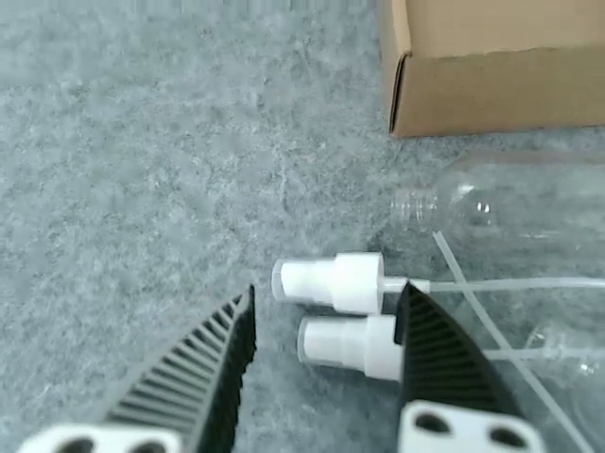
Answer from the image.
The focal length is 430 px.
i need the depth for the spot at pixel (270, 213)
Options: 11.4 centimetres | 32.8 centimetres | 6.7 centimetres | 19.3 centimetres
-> 19.3 centimetres
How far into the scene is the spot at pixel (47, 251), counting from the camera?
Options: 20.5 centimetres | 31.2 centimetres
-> 20.5 centimetres
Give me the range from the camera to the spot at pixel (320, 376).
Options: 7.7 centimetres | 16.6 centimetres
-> 16.6 centimetres
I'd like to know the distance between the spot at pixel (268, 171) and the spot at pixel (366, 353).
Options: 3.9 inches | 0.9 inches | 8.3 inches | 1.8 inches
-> 3.9 inches
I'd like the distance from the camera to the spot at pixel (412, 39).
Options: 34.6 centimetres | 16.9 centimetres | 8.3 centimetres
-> 16.9 centimetres
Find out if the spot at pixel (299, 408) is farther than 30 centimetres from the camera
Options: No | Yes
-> No
